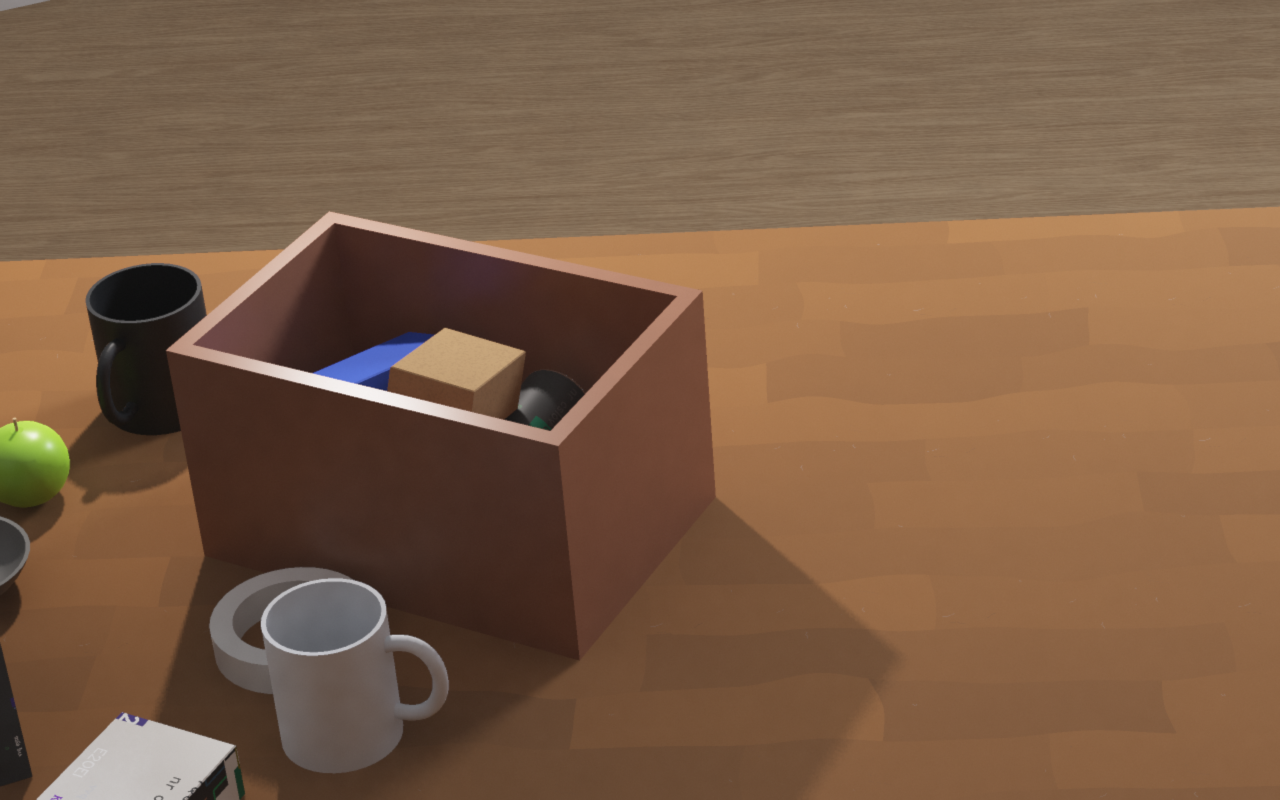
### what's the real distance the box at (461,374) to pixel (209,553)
25 cm

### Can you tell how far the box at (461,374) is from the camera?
186 cm

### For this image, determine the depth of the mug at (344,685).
174 cm

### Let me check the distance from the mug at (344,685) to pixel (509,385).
26 cm

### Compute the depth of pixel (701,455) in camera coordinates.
196 cm

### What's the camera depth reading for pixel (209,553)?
198 cm

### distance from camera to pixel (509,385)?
190 cm

